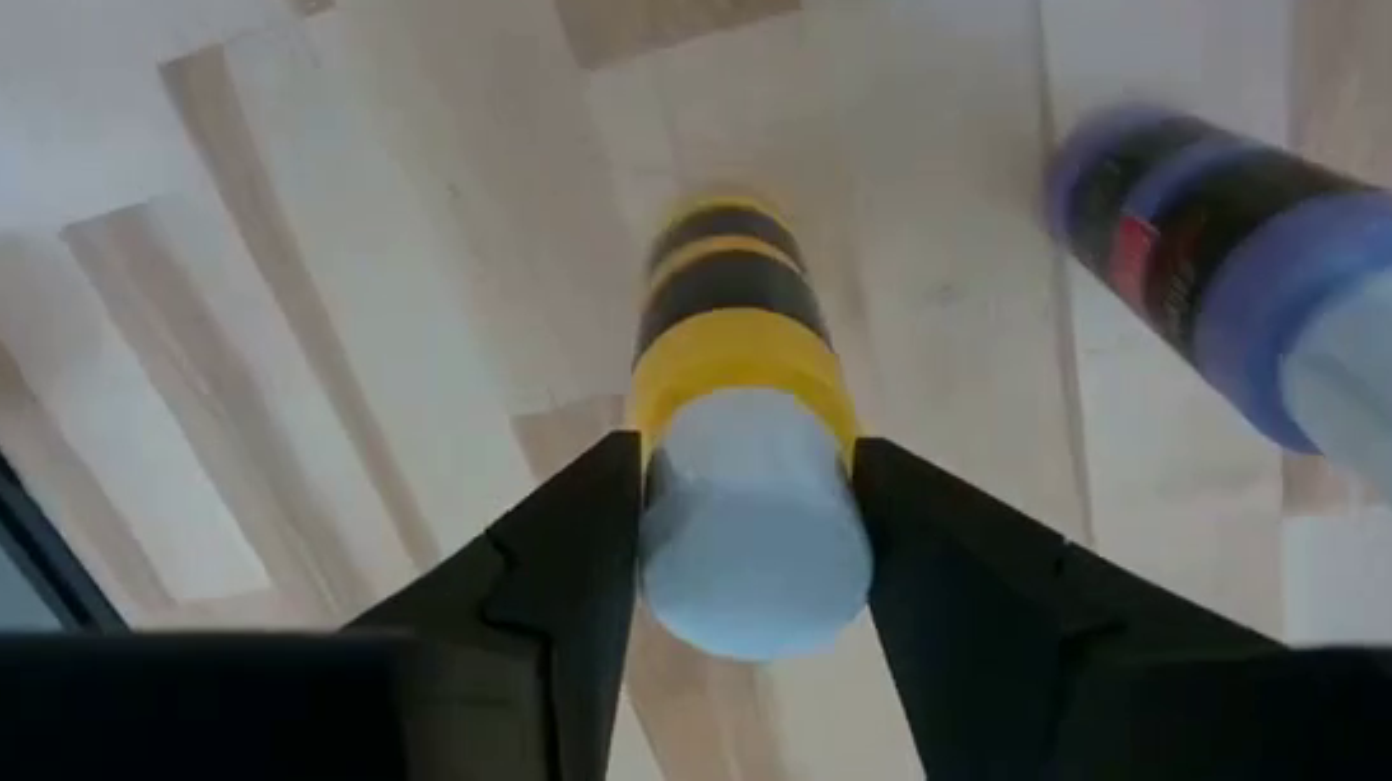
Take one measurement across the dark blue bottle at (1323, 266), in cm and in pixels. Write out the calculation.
Physical size ≈ 3.3 cm
Endpoints: (1235, 405), (1375, 187)
Size in the image = √((1375 − 1235)² + (405 − 187)²) = 259 px
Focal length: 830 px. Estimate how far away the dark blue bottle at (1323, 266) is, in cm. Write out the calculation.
Depth = focal length × physical size / size in the image = 830 × 3.3 / 259 = 10.6 cm
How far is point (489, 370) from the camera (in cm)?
20.0
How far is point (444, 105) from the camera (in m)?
0.174
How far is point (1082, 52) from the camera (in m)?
0.160
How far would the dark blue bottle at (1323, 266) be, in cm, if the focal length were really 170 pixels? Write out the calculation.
Depth = focal length × physical size / size in the image = 170 × 3.3 / 259 = 2.2 cm
